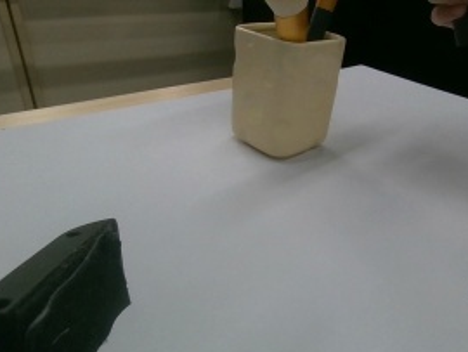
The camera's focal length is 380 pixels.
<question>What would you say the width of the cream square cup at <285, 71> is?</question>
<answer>about 96 millimeters</answer>
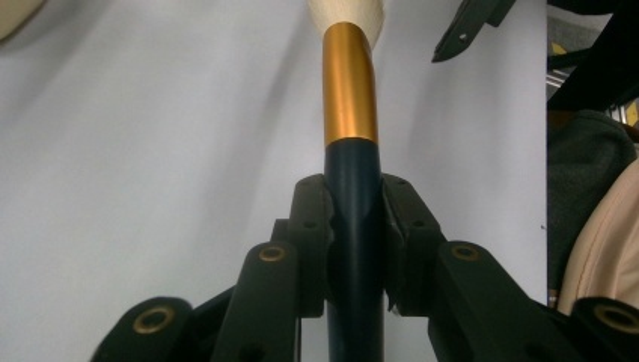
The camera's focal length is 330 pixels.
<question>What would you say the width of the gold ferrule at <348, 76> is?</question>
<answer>about 15 millimeters</answer>
